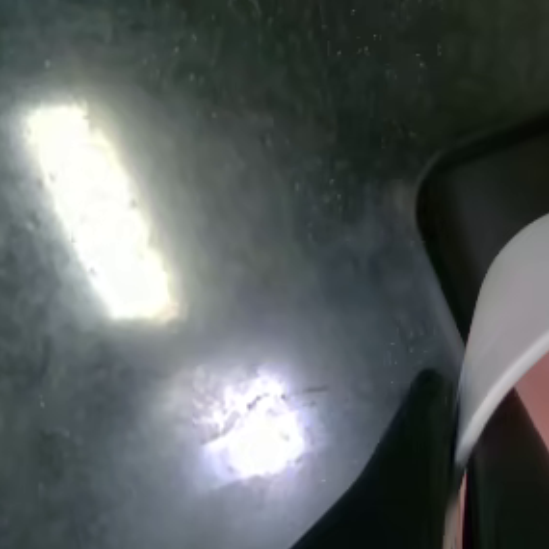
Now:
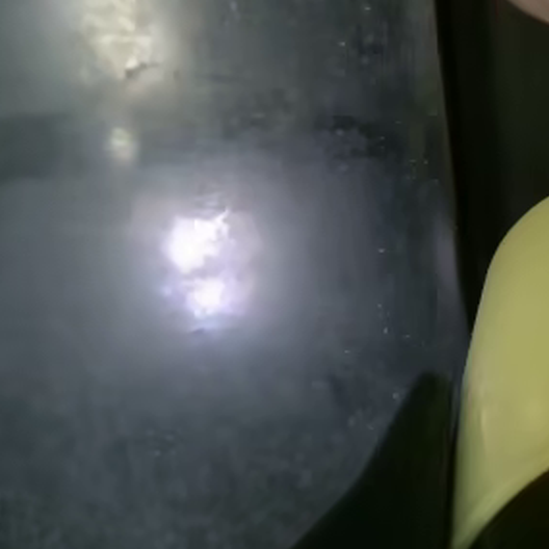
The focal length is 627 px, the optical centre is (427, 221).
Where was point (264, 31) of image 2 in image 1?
[336, 357]
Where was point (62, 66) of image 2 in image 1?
[203, 424]
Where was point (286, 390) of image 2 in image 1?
out of view
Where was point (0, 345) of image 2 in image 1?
out of view
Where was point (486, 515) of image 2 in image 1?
on the gripper
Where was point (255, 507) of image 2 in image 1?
out of view
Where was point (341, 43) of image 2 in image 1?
[390, 348]
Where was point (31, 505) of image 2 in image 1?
out of view
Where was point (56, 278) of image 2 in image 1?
out of view
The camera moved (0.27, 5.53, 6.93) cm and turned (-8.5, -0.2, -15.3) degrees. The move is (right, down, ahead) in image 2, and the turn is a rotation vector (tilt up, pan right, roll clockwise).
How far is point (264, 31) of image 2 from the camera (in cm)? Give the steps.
In image 1: (336, 357)
Lens distortion: small
Corrected for the turn = (336, 357) rotated by (8.5, 0.2, 15.3) degrees = (320, 235)
Disparity in y = 235 - 31 = 204 px
Pixels from centre = 235 - 221 = 14 px
Depth = (focal length · move down - pixels from centre · move ahead) / disparity = (627 · 5.53 - 14 · 6.93) / 204 = (3467.31 - 97.02) / 204 = 3370.29 / 204 = 16.5 cm
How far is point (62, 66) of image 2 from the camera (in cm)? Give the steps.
In image 1: (203, 424)
Lens distortion: small
Corrected for the turn = (203, 424) rotated by (8.5, 0.2, 15.3) degrees = (180, 263)
Disparity in y = 263 - 66 = 197 px
Pixels from centre = 263 - 221 = 42 px
Depth = (focal length · move down - pixels from centre · move ahead) / disparity = (627 · 5.53 - 42 · 6.93) / 197 = (3467.31 - 291.06) / 197 = 3176.25 / 197 = 16.1 cm
